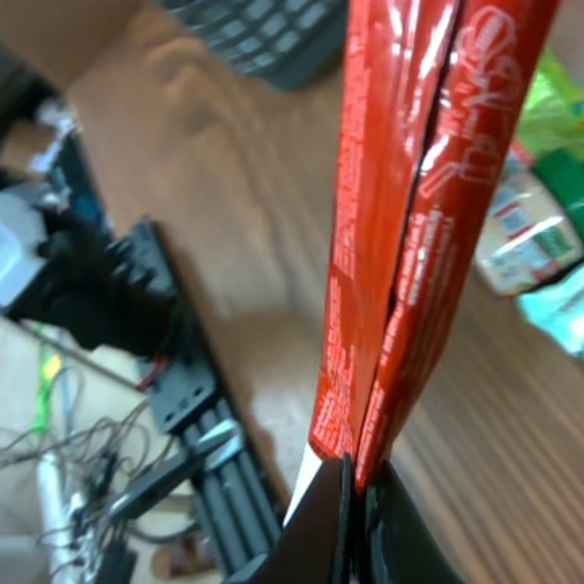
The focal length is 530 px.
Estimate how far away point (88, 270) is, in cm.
36.9
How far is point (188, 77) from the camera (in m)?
0.660
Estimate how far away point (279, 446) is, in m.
0.414
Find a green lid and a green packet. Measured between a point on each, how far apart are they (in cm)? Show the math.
Green lid: pixel (563, 172), depth ≈ 30.8 cm
Green packet: pixel (560, 120), depth ≈ 36.2 cm
Difference across the image ≈ 5.2 cm
Depth difference = 36.2 − 30.8 = 5.4 cm
Straight-line distance = √(difference across the image² + depth difference²) = √(5.2² + 5.4²) = 7.5 cm
